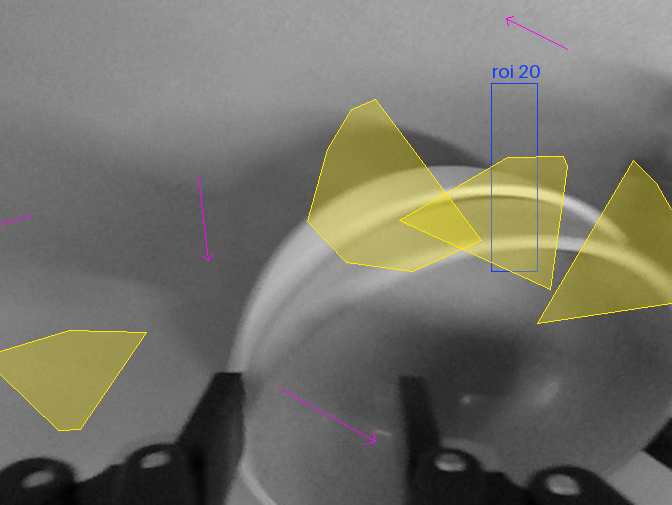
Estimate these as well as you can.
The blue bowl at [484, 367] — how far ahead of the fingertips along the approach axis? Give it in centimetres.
~5.4 centimeters
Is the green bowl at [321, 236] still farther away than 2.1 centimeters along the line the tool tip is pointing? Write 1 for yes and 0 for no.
0
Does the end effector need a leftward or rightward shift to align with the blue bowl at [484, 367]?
right
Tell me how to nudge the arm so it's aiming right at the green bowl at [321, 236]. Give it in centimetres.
right 0.0 centimeters, up 5.0 centimeters
